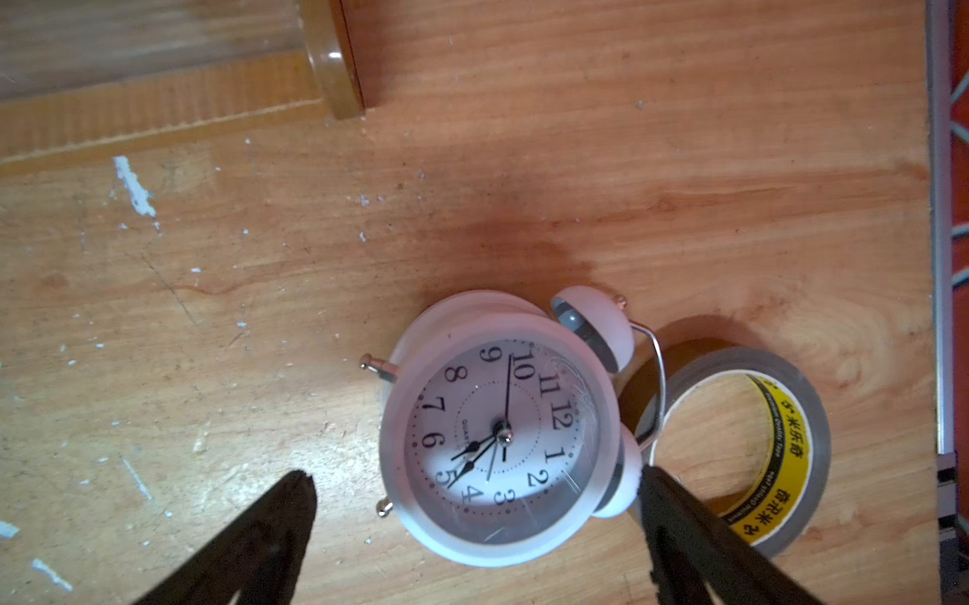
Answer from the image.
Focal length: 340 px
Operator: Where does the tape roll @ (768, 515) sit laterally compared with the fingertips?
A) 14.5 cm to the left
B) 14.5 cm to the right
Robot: B)
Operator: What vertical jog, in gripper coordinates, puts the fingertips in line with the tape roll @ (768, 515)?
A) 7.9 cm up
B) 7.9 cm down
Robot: B)
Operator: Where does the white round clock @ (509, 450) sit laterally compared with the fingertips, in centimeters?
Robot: 1.1 cm to the right
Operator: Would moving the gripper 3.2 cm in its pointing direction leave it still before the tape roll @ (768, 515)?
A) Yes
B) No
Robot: A)
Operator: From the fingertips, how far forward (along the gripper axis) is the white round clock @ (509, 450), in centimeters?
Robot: 1.9 cm
